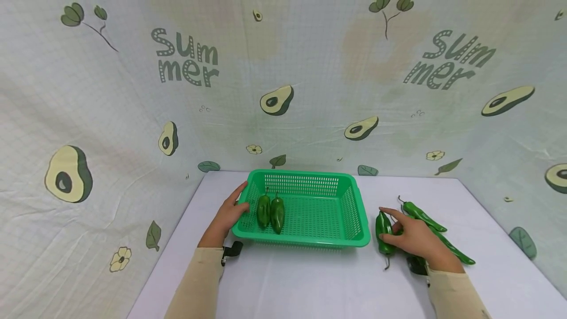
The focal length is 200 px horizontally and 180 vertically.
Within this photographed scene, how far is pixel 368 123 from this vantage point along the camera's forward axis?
0.606 metres

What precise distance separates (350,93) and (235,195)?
44.6 cm

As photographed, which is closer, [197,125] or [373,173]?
[197,125]

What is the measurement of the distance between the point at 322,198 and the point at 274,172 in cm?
19.4

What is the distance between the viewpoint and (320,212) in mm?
663

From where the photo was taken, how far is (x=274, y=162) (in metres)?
0.778

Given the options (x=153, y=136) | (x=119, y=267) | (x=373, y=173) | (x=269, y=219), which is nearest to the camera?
(x=119, y=267)

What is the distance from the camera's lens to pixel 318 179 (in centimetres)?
68.2

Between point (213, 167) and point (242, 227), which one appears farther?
point (213, 167)

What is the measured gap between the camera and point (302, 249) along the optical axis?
1.856 ft

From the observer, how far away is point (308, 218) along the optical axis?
642 mm

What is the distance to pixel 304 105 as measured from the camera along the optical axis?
0.571 m

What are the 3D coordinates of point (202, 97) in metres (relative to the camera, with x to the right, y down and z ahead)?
(-0.228, -0.196, 0.575)

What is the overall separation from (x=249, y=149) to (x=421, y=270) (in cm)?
59.9

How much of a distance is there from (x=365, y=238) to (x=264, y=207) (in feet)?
1.003

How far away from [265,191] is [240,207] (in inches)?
7.71

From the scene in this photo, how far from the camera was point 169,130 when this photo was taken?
0.584m

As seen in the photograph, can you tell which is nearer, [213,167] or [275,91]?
[275,91]

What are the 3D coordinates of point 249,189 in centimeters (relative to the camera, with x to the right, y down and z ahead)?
(-10.4, 10.6, 64.0)

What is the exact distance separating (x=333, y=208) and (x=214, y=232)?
0.382m

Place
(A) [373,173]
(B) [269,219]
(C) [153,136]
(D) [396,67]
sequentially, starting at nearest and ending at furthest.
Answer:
1. (D) [396,67]
2. (C) [153,136]
3. (B) [269,219]
4. (A) [373,173]

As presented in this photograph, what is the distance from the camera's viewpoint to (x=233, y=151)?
742 mm

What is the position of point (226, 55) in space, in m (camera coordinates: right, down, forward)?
(-0.130, -0.271, 0.473)
